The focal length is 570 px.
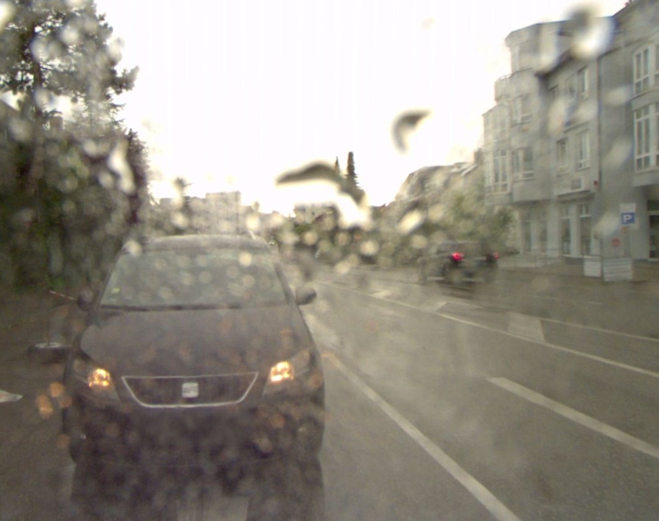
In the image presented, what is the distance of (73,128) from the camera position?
30792mm

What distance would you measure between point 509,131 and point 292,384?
33.1 meters

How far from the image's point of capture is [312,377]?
3.78 meters

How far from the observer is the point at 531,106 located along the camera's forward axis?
1338 inches

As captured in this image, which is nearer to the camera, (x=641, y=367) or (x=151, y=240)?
(x=641, y=367)

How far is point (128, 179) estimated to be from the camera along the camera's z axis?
29440mm

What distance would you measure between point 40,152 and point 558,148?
24819mm

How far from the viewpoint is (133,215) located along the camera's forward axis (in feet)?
98.6

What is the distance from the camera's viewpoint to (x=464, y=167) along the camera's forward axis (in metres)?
66.7

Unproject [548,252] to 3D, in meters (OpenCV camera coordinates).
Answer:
(11.04, -0.45, 33.27)

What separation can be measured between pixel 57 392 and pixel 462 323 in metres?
9.96

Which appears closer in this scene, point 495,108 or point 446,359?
point 446,359

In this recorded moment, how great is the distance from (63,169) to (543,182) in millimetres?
23832

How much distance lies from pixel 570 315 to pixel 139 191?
22415mm

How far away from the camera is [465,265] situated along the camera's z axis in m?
21.6

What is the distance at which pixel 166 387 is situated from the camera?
3.32 metres

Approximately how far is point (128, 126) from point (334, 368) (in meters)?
30.7

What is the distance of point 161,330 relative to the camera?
4157 mm

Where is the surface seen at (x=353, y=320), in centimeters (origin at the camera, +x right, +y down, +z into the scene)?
(39, 131, 1297)

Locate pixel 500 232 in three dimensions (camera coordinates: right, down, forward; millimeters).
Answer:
(10948, -1917, 41881)

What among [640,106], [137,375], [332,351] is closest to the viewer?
[137,375]

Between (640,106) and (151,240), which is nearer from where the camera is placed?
(640,106)

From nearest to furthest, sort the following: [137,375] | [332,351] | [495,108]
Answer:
[137,375], [332,351], [495,108]
